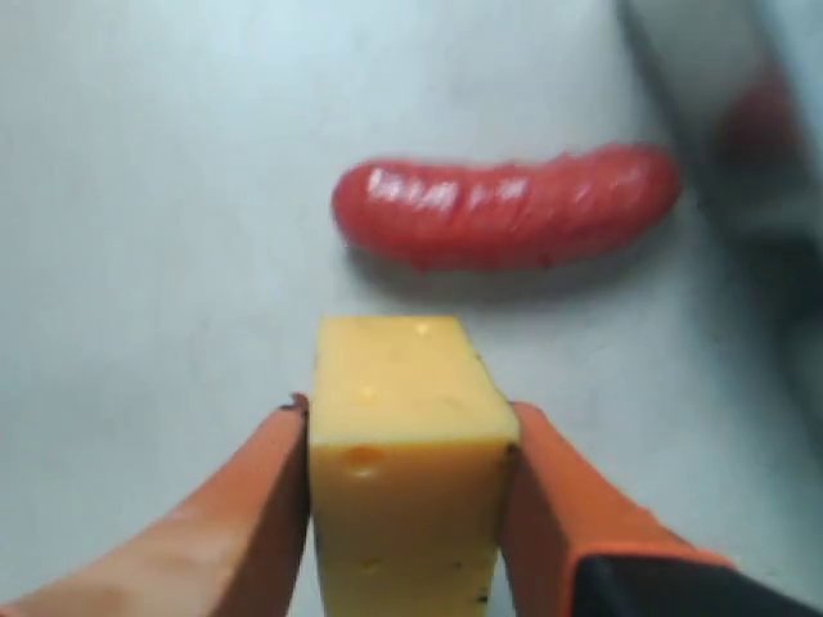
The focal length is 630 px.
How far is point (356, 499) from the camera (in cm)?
10.3
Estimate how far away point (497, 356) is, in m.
0.189
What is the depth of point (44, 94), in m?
0.185
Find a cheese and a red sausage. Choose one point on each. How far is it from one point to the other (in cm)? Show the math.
Cheese: pixel (416, 433), depth ≈ 10.0 cm
Red sausage: pixel (512, 215), depth ≈ 16.2 cm
Gap across the image ≈ 4.8 cm
Depth gap = 16.2 - 10.0 = 6.2 cm
Distance = sqrt(gap across the image^2 + depth gap^2) = sqrt(4.8^2 + 6.2^2) = 7.8 cm
